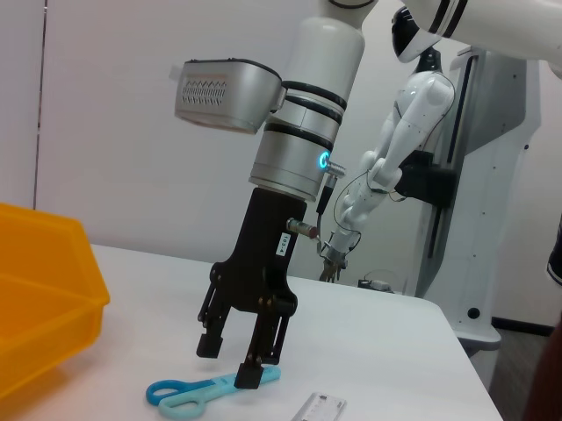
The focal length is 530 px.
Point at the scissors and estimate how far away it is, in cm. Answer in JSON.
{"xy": [199, 392], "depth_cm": 42.2}
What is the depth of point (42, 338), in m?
0.37
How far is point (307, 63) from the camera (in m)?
0.42
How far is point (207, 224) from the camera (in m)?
0.80
